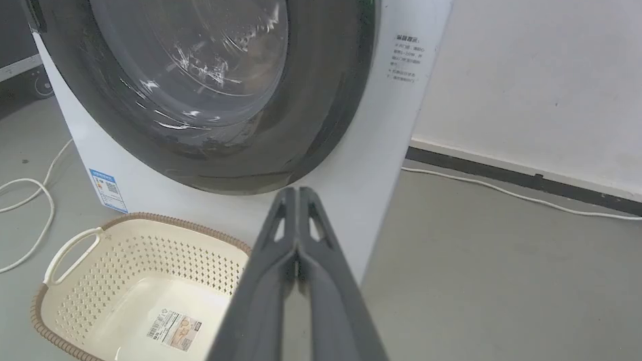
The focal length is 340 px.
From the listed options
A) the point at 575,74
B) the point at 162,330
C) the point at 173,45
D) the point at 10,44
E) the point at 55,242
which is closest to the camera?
the point at 173,45

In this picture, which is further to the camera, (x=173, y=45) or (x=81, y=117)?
(x=81, y=117)

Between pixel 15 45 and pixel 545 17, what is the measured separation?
1483mm

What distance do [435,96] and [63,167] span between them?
3.418ft

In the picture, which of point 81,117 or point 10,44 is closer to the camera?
point 81,117

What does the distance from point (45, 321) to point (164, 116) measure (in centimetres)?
33.4

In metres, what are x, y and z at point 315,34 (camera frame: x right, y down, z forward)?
(-0.005, -0.142, 0.323)

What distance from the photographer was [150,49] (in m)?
0.478

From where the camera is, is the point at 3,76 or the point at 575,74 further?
the point at 3,76

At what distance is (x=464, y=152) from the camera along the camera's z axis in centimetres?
96.7

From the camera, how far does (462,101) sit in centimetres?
89.2

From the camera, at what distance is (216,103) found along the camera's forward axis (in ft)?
1.621

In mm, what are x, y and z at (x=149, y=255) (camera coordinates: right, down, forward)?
(-329, 145, 608)

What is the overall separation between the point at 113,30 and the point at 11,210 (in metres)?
0.601

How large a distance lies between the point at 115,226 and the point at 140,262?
0.100m

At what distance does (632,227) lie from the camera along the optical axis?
0.893 m

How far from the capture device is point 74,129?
0.591 m

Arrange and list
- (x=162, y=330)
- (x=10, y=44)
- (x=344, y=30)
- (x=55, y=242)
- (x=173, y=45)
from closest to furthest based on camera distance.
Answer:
(x=344, y=30) < (x=173, y=45) < (x=162, y=330) < (x=55, y=242) < (x=10, y=44)

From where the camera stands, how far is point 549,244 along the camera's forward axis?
2.703 feet

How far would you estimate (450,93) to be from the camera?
891 millimetres

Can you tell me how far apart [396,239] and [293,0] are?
0.603 m

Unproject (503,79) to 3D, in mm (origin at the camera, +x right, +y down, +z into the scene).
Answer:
(437, -245, 833)

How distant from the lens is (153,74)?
0.497 metres
